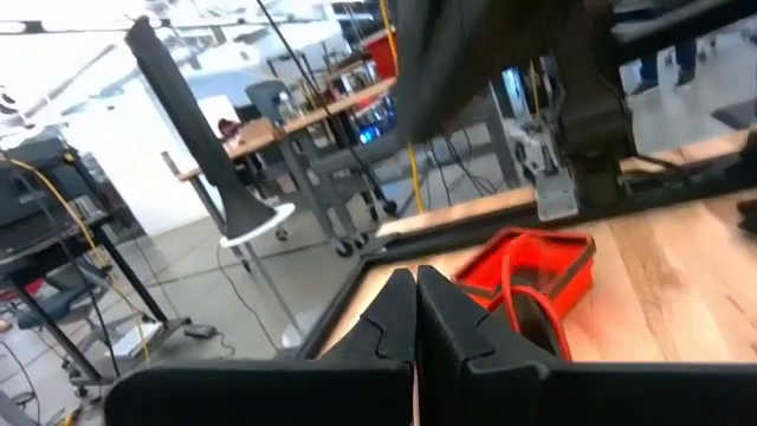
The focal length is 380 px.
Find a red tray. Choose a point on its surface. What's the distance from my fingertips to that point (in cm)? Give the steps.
Where the fingertips would meet: pixel (417, 283), depth ≈ 11.0 cm
Red tray: pixel (552, 259), depth ≈ 41.3 cm
Forward = object depth - fingertip depth = 41.3 - 11.0 = 30.3 cm
Right of the fingertips ≈ 17.5 cm
Down from the fingertips ≈ 2.7 cm
Distance = √(forward² + right² + down²) = √(30.3² + 17.5² + 2.7²) = 35.1 cm
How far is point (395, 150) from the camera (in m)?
2.376
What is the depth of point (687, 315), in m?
0.318
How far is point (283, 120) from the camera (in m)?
2.548
